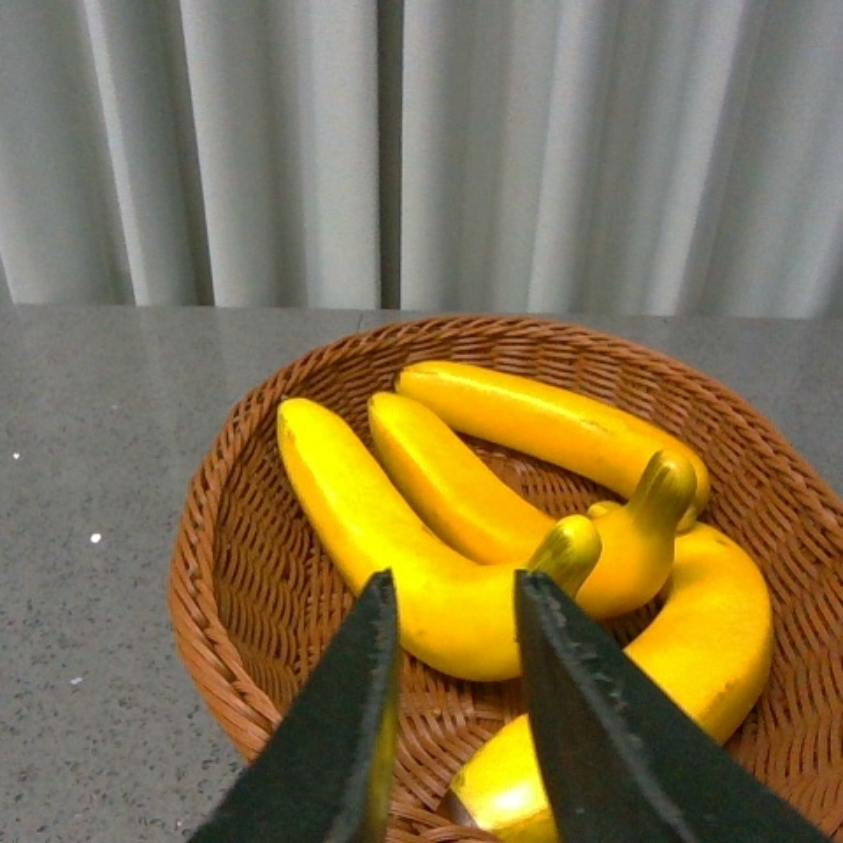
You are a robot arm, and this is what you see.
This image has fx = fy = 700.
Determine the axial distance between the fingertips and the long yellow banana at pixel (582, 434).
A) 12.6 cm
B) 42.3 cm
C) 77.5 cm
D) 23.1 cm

D)

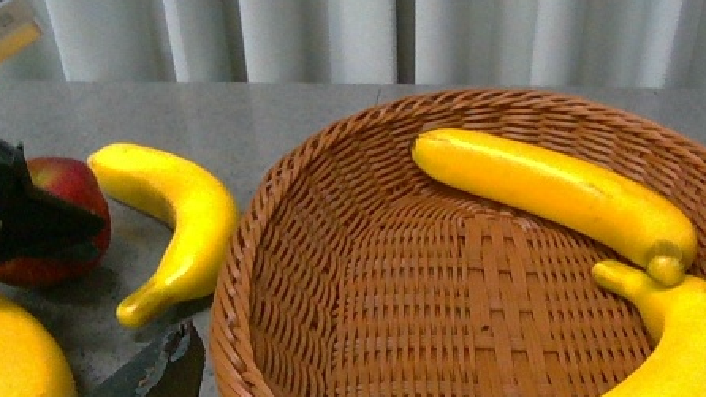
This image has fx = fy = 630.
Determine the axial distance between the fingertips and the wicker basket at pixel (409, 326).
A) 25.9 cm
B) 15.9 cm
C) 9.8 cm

B)

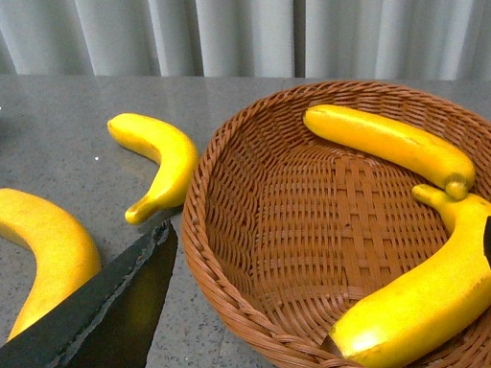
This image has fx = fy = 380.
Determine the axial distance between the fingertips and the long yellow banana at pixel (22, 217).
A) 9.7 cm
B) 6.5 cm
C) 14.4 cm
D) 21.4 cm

C)

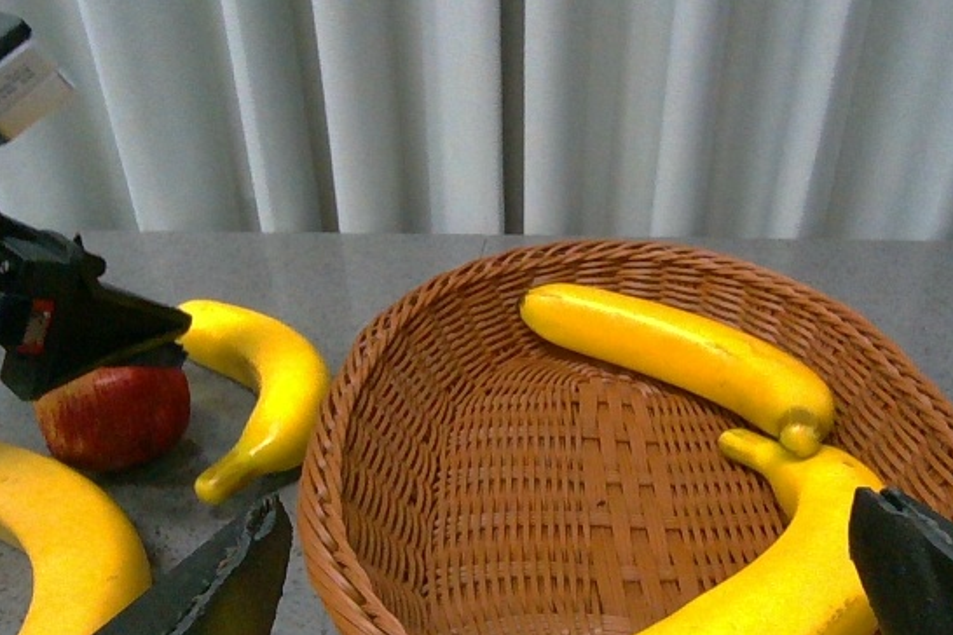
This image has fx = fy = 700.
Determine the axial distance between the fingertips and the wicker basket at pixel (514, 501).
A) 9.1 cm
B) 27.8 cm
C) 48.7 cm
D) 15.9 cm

D)

